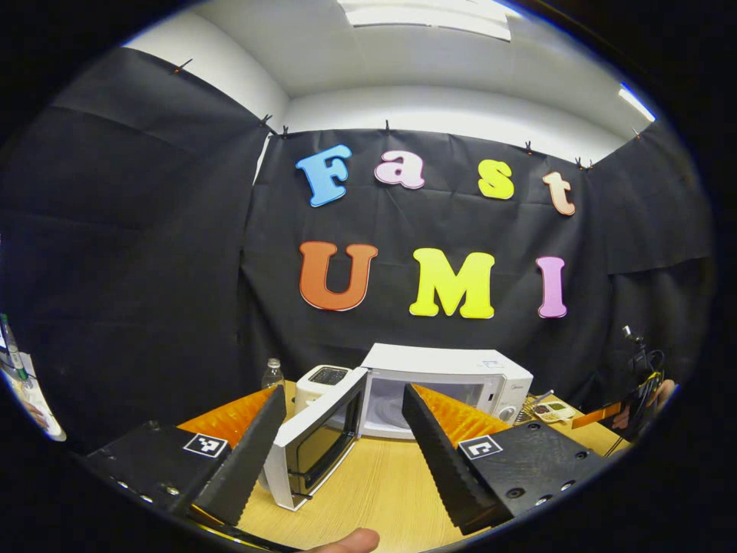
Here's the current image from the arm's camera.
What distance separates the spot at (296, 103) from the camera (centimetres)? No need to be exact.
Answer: Depth: 132 cm.
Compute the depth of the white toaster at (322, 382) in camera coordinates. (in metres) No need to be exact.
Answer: Depth: 0.53 m.
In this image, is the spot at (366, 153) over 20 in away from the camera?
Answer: yes
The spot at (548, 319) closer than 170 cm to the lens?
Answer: yes
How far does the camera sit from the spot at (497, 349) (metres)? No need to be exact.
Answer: Somewhere near 0.81 m.
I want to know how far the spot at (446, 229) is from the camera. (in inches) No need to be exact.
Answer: Depth: 37 in.
